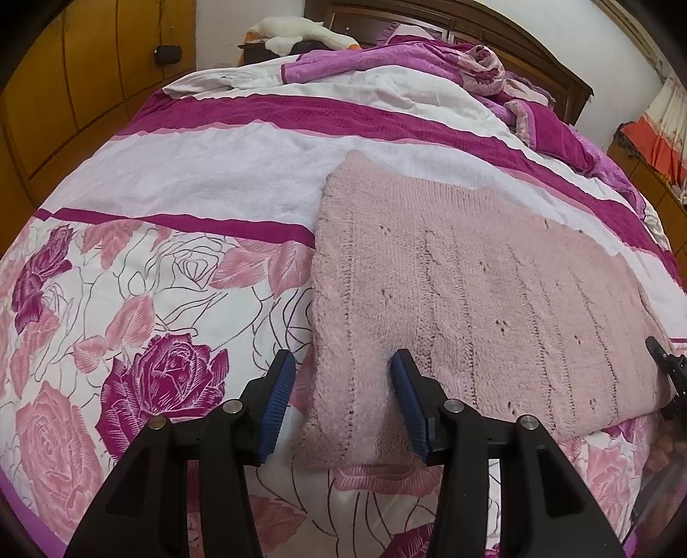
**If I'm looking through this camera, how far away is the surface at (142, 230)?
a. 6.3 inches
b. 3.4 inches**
a.

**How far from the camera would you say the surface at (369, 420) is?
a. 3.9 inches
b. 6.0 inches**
a.

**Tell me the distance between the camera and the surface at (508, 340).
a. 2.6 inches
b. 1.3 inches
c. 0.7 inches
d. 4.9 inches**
d.

